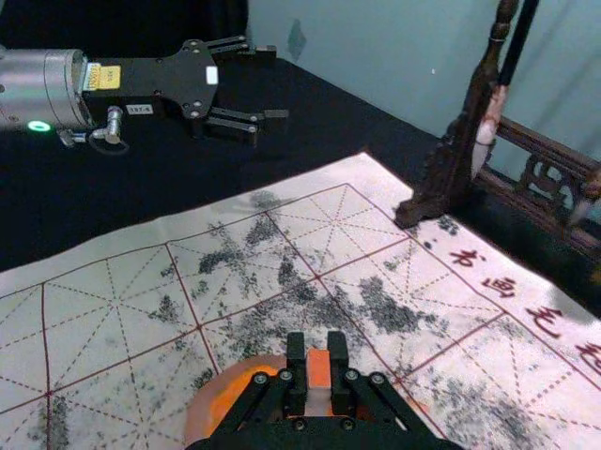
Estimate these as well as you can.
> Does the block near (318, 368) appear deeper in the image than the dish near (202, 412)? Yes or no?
No.
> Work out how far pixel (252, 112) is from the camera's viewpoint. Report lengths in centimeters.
It's about 54.7 centimeters away.
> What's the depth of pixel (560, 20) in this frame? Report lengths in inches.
The depth is 12.6 inches.
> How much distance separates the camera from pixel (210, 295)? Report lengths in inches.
Maybe 11.3 inches.
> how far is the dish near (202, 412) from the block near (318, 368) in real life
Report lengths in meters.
Roughly 0.097 meters.
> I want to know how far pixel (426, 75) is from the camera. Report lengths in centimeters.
It's roughly 45.9 centimeters from the lens.
